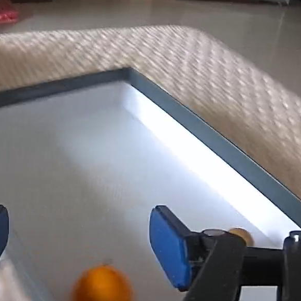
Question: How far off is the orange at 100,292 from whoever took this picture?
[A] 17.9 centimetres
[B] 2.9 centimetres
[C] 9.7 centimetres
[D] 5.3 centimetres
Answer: A

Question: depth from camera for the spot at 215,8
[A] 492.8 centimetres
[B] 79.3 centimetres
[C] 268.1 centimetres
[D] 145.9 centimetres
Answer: C

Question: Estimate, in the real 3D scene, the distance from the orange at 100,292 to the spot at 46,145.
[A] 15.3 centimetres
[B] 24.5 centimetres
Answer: A

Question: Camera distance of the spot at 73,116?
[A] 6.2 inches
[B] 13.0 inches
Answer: B

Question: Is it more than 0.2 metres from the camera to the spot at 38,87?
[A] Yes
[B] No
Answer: A

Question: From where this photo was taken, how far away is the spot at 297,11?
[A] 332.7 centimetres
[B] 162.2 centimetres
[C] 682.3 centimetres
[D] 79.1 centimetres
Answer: A

